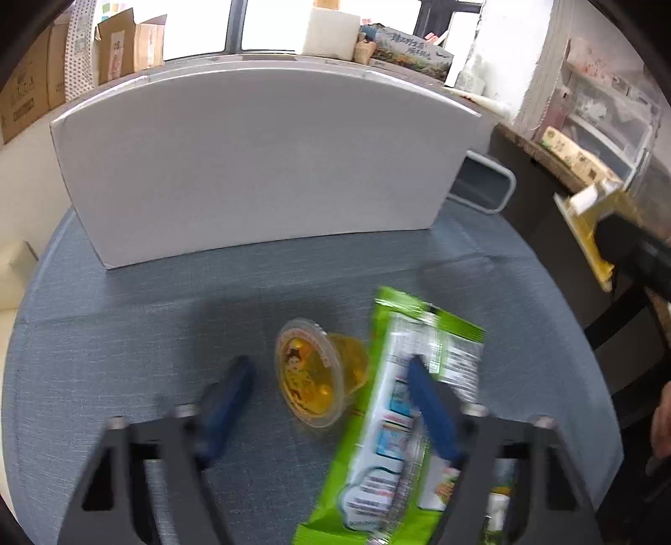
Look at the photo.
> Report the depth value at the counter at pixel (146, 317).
It's about 124 millimeters away.
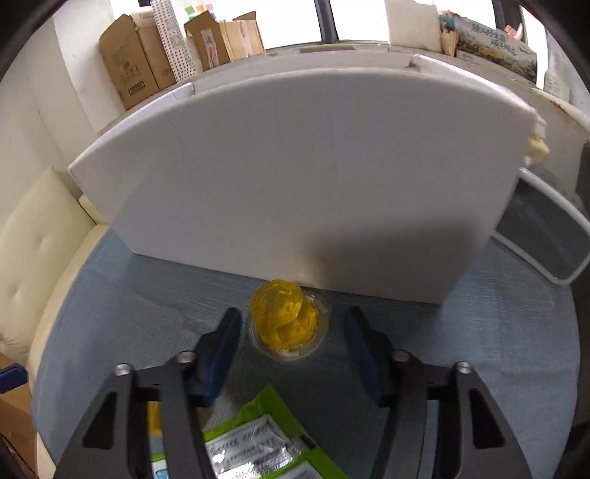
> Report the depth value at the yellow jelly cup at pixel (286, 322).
It's about 104 millimeters away.
